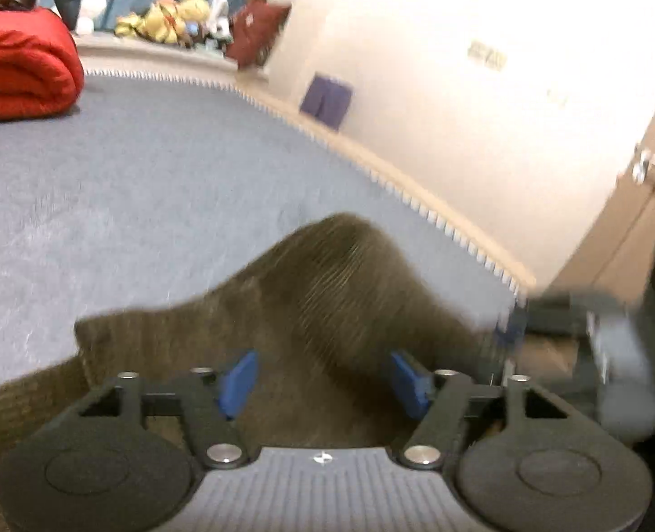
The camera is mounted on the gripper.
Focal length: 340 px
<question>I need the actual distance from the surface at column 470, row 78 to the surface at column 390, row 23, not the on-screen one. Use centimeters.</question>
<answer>I'd say 48.7 cm.</answer>
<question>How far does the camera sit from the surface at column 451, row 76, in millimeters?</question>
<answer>That's 1186 mm.</answer>
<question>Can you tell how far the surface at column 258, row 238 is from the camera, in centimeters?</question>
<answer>It's about 48.3 cm away.</answer>
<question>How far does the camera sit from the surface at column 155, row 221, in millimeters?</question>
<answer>Roughly 408 mm from the viewpoint.</answer>
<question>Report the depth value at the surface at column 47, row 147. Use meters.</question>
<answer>That's 0.426 m.</answer>
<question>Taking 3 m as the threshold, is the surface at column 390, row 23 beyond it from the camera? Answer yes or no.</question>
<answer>no</answer>
